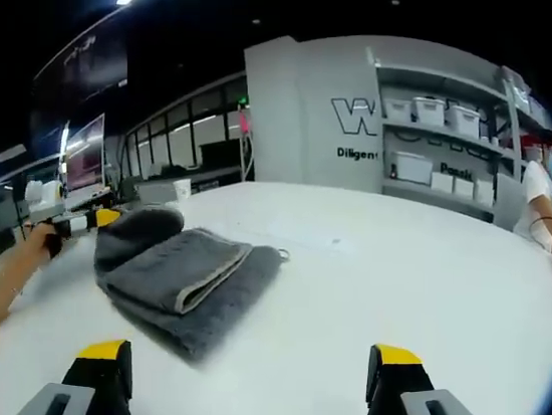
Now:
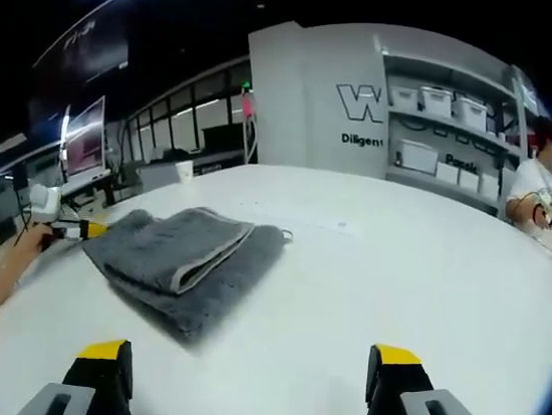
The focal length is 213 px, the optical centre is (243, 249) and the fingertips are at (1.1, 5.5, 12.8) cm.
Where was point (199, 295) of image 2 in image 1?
[201, 315]
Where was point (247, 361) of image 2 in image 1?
[249, 375]
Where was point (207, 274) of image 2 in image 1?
[208, 295]
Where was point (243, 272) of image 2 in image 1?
[242, 292]
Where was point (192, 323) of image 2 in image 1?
[196, 341]
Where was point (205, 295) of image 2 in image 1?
[207, 315]
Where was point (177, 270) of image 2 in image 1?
[180, 291]
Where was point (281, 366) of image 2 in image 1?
[281, 380]
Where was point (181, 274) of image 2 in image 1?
[184, 295]
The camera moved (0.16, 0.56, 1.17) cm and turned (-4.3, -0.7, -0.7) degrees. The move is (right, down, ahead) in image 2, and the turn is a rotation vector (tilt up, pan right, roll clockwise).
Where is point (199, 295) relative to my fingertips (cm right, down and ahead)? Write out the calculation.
Match in image 1: (201, 315)
Lens distortion: small
Corrected for the turn = (201, 315) rotated by (4.3, 0.7, 0.7) degrees = (204, 297)
Shift in x = 204 − 199 = 5 px, too small to triangulate
Depth ≈ 17.3 cm
Right of the camera ≈ -3.7 cm
Down from the camera ≈ 3.9 cm
From the fingertips = (right, down, depth) − fingertips = (-3.7, 3.9, 17.3) − (1.1, 5.5, 12.8) = (-4.8, -1.6, 4.5) cm
Would the fingertips close on that exact spot? no
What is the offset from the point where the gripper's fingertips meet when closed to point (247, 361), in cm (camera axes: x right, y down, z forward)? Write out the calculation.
Match in image 1: (249, 375)
Lens distortion: too large to triangulate
Depth ≈ 15.0 cm
Right of the camera ≈ 0.3 cm
Down from the camera ≈ 8.7 cm
From the fingertips = (right, down, depth) − fingertips = (0.3, 8.7, 15.0) − (1.1, 5.5, 12.8) = (-0.8, 3.2, 2.2) cm
Would the fingertips close on that exact spot? no
